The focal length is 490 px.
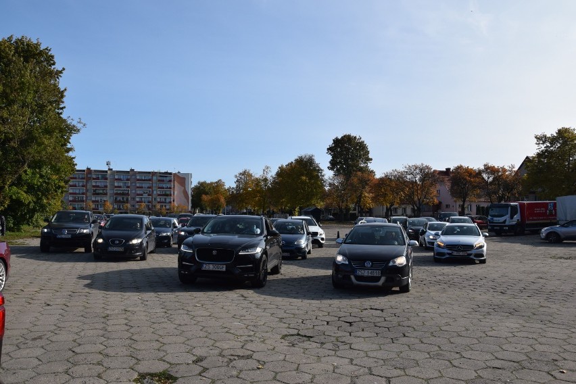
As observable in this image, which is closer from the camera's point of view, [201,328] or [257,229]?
[201,328]

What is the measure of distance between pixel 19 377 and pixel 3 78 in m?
26.4

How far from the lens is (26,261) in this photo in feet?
52.0

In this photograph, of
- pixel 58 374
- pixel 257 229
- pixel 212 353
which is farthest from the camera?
pixel 257 229

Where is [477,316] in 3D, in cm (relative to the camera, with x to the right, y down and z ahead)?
(311, 205, 806)

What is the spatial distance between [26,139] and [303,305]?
23258mm

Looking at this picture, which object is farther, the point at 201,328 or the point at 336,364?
the point at 201,328

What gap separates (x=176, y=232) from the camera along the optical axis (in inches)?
1049

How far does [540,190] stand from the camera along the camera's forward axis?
5362 centimetres

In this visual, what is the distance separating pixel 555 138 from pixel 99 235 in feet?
165

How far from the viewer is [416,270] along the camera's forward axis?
15406 millimetres

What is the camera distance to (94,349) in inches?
226

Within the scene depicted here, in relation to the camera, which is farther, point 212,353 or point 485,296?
point 485,296

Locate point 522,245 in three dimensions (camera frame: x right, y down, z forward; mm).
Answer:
(14058, 3185, 29484)

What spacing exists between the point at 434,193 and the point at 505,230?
35441 mm

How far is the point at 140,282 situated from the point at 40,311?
3.66 meters

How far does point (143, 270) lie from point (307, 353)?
931cm

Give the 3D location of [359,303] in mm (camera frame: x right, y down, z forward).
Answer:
(1333, 2091, 9180)

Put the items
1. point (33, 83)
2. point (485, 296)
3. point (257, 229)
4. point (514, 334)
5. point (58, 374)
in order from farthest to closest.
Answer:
point (33, 83) → point (257, 229) → point (485, 296) → point (514, 334) → point (58, 374)

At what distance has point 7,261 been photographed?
31.2 ft

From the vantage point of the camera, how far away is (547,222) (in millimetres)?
42406

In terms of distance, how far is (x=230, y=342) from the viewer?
20.4 ft

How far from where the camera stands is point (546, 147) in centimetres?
5272
